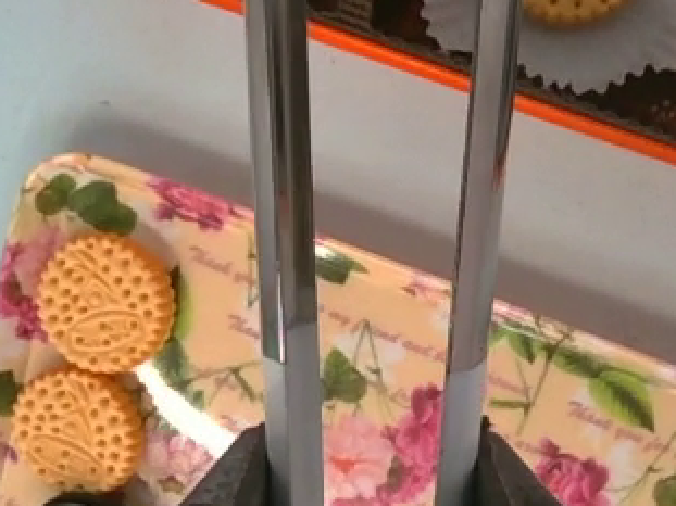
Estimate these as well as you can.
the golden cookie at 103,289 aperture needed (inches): 1.9
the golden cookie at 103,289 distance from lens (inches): 12.4
